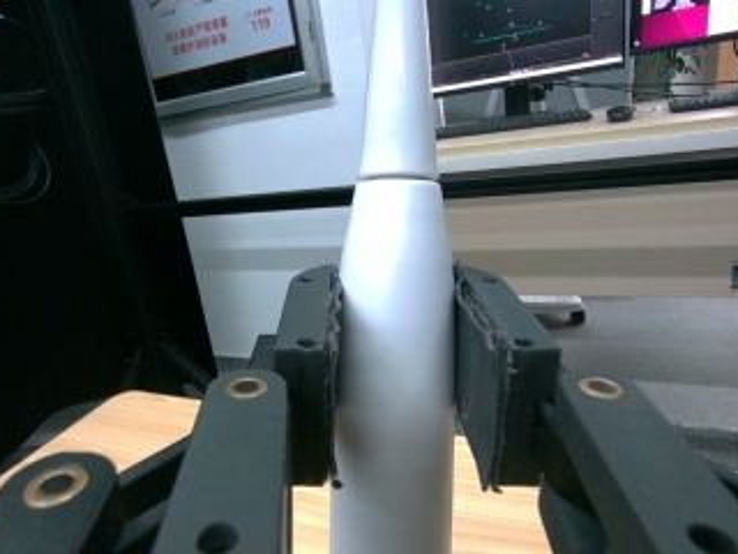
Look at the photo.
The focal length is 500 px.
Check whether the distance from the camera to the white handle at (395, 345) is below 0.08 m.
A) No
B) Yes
A
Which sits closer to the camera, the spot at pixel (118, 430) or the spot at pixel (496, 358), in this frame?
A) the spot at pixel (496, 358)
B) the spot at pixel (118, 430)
A
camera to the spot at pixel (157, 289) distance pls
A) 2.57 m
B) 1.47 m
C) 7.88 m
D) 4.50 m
B
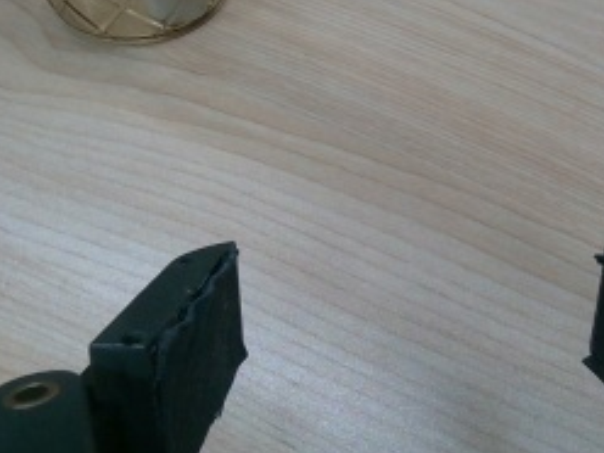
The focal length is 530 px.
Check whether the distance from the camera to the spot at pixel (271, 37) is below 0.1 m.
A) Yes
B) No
B
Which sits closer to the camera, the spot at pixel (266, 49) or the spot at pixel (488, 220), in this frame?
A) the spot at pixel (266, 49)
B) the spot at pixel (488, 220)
B
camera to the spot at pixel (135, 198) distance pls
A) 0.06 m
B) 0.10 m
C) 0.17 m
C
